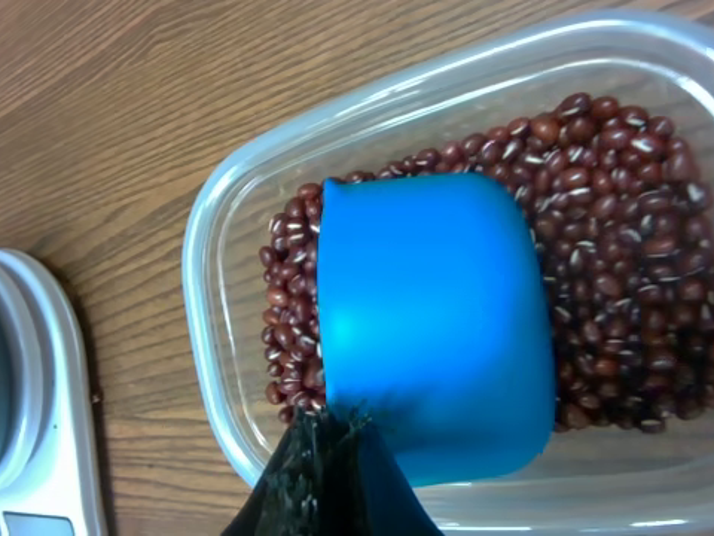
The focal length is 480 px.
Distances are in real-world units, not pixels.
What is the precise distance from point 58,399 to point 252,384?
0.171m

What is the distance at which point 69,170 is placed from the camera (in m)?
0.294

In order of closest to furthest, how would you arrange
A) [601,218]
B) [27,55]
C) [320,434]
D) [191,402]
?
[320,434] → [601,218] → [191,402] → [27,55]

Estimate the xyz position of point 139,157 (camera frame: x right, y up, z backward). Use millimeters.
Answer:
(-123, 62, -268)

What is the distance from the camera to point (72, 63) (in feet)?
0.961

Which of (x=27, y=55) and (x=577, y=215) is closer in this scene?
(x=577, y=215)

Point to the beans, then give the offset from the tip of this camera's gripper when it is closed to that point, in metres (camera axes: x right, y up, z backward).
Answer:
(632,224), offset (0.075, 0.046, -0.034)

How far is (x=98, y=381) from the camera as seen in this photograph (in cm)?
28.4

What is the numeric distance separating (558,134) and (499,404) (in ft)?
0.253

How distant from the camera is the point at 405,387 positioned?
0.339ft

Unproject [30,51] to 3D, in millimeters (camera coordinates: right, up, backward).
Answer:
(-217, 144, -312)

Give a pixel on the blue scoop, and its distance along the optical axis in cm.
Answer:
[439,328], 10.4 cm

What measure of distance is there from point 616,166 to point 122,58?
267 millimetres

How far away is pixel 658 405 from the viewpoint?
12.4cm

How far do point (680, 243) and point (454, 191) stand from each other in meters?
0.058

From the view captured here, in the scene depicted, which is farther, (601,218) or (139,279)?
(139,279)

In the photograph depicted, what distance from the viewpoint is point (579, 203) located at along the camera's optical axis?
0.134 m

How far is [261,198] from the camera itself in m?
0.157

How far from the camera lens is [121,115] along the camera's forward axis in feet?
0.900
